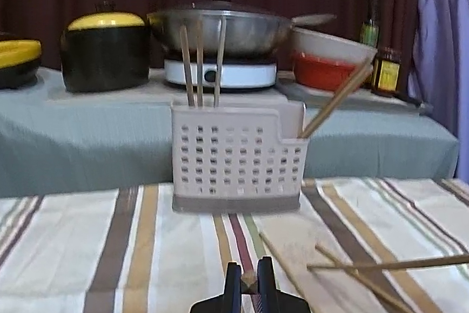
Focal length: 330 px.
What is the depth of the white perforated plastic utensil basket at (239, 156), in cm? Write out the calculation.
Actual size ~ 18.2 cm
Edges: (172, 156), (305, 154)
Size in pixels = sqrt((305 - 172)**2 + (156 - 154)**2) = 133 px
Distance from the camera = focal length * actual size / size in pixels = 330 * 18.2 / 133 = 45.2 cm
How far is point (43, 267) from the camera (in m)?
0.32
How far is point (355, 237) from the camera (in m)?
0.43
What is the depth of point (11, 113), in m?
0.51
